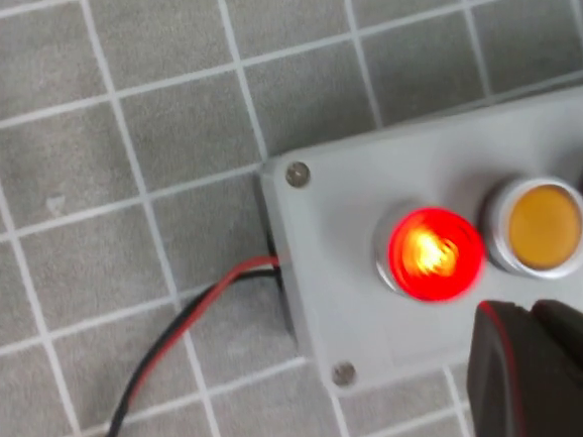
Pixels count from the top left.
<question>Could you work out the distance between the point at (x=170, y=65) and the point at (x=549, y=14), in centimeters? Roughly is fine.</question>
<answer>around 17 cm</answer>
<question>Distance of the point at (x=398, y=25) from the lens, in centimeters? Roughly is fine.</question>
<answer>around 28 cm</answer>
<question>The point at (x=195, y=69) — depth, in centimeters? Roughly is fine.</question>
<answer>around 27 cm</answer>
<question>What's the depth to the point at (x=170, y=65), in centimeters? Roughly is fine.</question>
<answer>around 27 cm</answer>
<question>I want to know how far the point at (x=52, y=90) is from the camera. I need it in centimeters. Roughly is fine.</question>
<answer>around 26 cm</answer>
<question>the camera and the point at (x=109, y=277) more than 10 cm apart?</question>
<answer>yes</answer>
